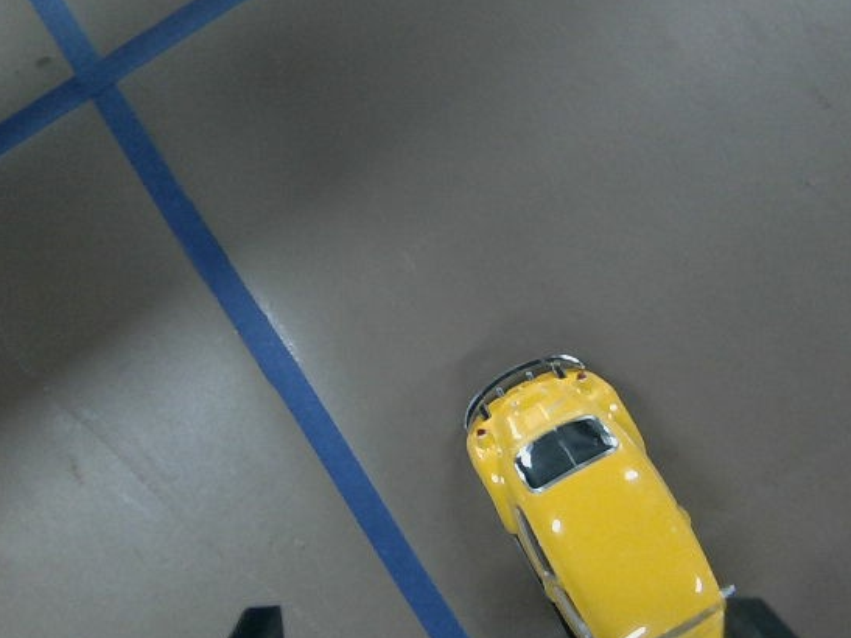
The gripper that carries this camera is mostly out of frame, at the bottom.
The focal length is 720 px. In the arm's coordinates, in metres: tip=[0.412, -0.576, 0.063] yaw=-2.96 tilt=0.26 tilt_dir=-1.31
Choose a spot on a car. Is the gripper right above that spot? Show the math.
Car: pixel (571, 480)
Where the gripper would land: (490, 581)
Offset right in the picture ~ 0.021 m
Offset up in the picture ~ 0.032 m
Picture right, in the arm's axes = (cos(yaw), sin(yaw)) = (cos(-2.96), sin(-2.96)) = (-0.984, -0.181)
Picture up, in the arm's axes = (-sin(yaw), cos(yaw)) = (0.181, -0.984)
Move = offset right * picture right + offset up * picture up = 0.021 * (-0.984, -0.181) + 0.032 * (0.181, -0.984) = (-0.015, -0.035) m
New position = tip + move = (0.412, -0.576) + (-0.015, -0.035) = (0.397, -0.611) m
Length of the move = sqrt((-0.015)**2 + (-0.035)**2) = 0.038 m
Lined up (within 0.02 m)? 0.038 >= 0.02, so no
